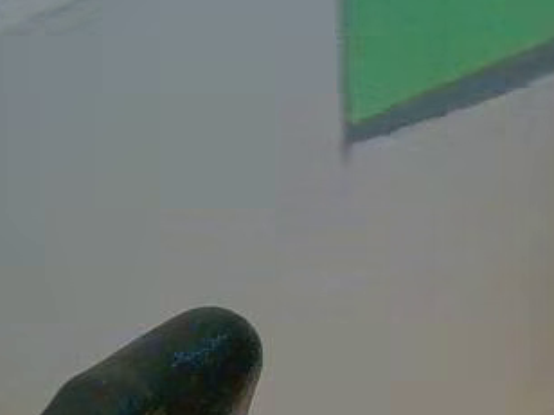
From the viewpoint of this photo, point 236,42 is 305 millimetres away.
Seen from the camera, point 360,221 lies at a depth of 402 millimetres.
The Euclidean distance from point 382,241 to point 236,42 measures 163 millimetres.
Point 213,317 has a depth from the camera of 101 millimetres.
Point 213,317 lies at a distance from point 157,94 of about 203 millimetres.
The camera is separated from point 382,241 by 423 millimetres.
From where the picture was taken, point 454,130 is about 423 millimetres away.
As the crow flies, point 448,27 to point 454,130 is 68 millimetres.
